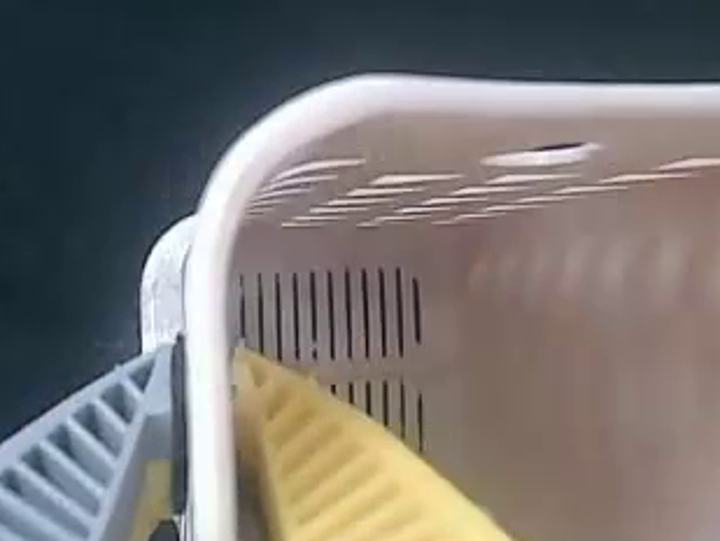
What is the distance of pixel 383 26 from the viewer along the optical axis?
1.072ft

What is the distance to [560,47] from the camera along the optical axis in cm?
32.9

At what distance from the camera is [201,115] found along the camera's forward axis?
1.022ft

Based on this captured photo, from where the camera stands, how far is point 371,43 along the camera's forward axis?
0.325 metres

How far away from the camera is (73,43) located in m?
0.316

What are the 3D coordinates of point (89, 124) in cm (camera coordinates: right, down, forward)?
(-8.0, -4.3, 30.7)

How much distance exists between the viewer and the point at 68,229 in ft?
0.972

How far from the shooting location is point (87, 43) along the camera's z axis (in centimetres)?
31.6

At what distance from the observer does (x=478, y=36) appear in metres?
0.328

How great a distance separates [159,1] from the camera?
0.323 metres
